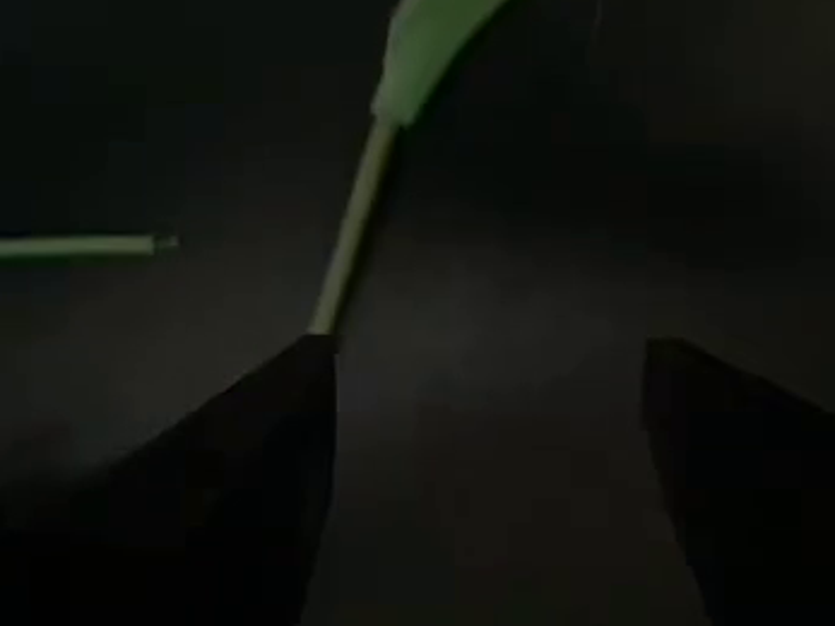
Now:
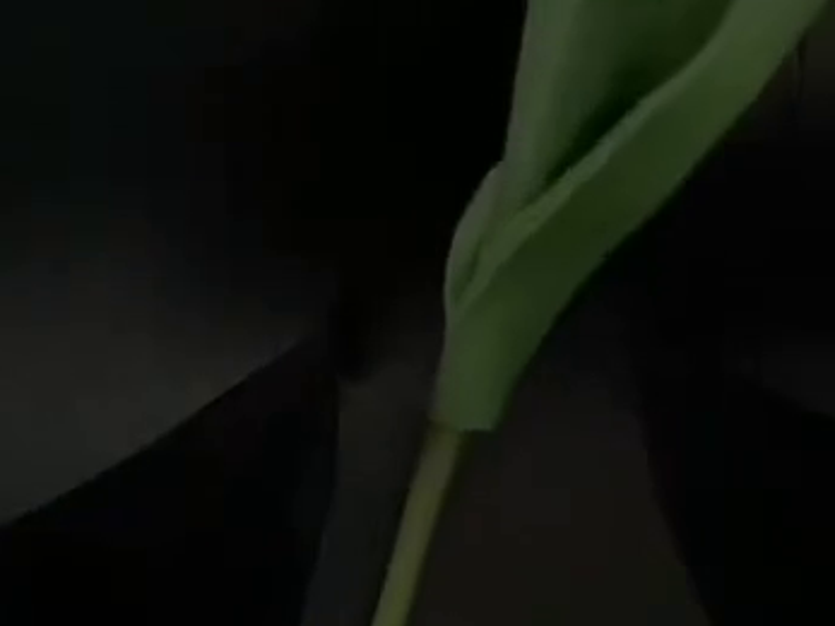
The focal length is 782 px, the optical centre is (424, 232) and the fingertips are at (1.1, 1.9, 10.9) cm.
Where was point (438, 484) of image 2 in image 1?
[380, 152]
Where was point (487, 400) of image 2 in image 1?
[411, 98]
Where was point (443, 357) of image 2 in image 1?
[382, 79]
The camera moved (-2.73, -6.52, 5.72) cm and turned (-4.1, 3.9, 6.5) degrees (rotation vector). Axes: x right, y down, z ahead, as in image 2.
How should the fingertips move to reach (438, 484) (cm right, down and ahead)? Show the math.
Same point in image 1: (380, 152)
Lens distortion: small
With the camera's turn undone = (380, 152) rotated by (4.1, -3.9, -6.5) degrees = (314, 103)
Shift in y = 103 - 484 = -381 px
Pixels from centre = 103 - 232 = -129 px
Depth = (focal length * move down - pixels from centre * move ahead) / shift = (782 * (-6.52) - (-129) * 5.72) / (-381) = (-5098.64 - (-737.88)) / (-381) = -4360.76 / (-381) = 11.4 cm
Right of the camera = (x - centre x) * depth / focal length = (438 - 424) * 11.4 / 782 = 0.2 cm
Down from the camera = (y - centre y) * depth / focal length = (484 - 232) * 11.4 / 782 = 3.7 cm
Offset = (right, down, depth) - fingertips = (0.2, 3.7, 11.4) - (1.1, 1.9, 10.9) = (-0.9, 1.8, 0.5) cm
If I closed now, would that point be between the fingertips? no
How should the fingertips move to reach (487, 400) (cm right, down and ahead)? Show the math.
Same point in image 1: (411, 98)
Lens distortion: small
With the camera's turn undone = (411, 98) rotated by (4.1, -3.9, -6.5) degrees = (338, 44)
Shift in y = 44 - 400 = -356 px
Pixels from centre = 44 - 232 = -188 px
Depth = (focal length * move down - pixels from centre * move ahead) / shift = (782 * (-6.52) - (-188) * 5.72) / (-356) = (-5098.64 - (-1075.36)) / (-356) = -4023.28 / (-356) = 11.3 cm
Right of the camera = (x - centre x) * depth / focal length = (487 - 424) * 11.3 / 782 = 0.9 cm
Down from the camera = (y - centre y) * depth / focal length = (400 - 232) * 11.3 / 782 = 2.4 cm
Offset = (right, down, depth) - fingertips = (0.9, 2.4, 11.3) - (1.1, 1.9, 10.9) = (-0.2, 0.5, 0.4) cm
If I closed now, would that point be between the fingertips? yes
